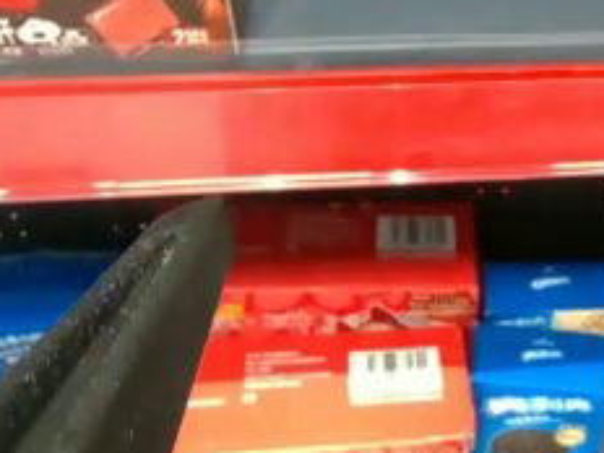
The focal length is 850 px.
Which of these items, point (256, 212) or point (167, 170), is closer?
point (167, 170)

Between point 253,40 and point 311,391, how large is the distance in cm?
26.4

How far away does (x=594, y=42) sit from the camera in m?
0.286

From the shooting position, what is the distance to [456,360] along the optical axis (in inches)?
20.36

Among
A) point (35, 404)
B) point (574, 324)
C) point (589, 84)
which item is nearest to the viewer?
point (35, 404)

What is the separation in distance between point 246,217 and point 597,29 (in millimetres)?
359

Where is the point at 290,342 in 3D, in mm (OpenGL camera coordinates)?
(-5, -71, -536)

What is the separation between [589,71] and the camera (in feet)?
0.908

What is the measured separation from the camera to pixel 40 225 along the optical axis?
0.728 m

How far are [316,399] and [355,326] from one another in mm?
72

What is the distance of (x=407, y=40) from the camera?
0.300 metres

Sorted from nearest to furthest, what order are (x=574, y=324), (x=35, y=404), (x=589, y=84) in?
(x=35, y=404) < (x=589, y=84) < (x=574, y=324)

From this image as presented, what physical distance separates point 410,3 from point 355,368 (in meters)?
0.264

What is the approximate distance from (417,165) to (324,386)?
247 mm

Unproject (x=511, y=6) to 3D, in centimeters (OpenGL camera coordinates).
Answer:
(7.7, 8.1, -31.1)

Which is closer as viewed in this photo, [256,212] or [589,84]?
[589,84]

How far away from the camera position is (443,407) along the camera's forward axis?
0.498 meters

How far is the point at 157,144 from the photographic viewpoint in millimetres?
306

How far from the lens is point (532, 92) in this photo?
0.921 feet

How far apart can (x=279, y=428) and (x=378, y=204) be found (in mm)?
184

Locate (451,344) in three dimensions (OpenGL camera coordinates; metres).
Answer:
(0.093, -0.074, -0.526)

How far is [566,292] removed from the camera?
1.808ft
